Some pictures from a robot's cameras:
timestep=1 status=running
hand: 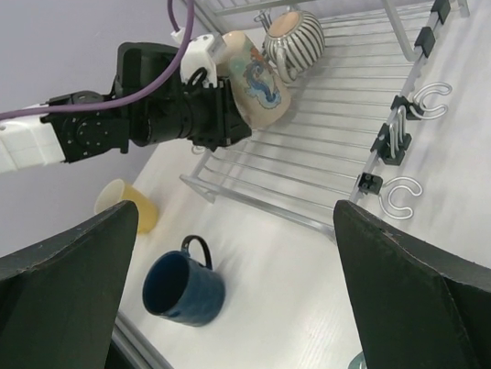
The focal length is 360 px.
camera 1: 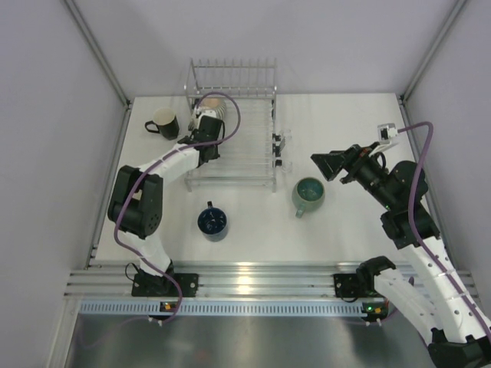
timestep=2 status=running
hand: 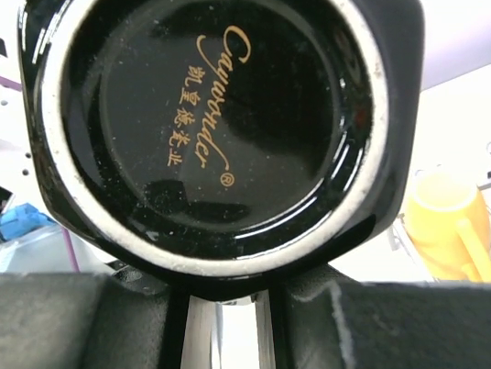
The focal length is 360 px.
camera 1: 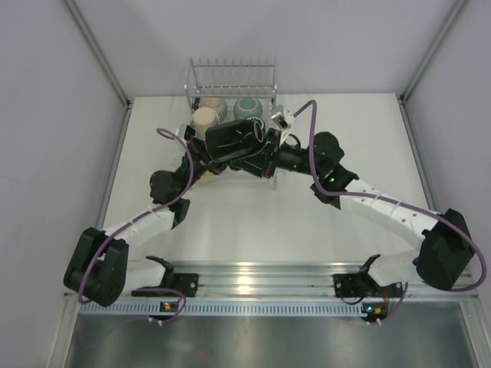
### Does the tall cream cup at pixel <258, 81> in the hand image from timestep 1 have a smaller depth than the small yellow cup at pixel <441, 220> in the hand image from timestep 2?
no

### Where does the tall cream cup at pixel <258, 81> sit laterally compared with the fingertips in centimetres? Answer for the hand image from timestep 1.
3 centimeters to the right

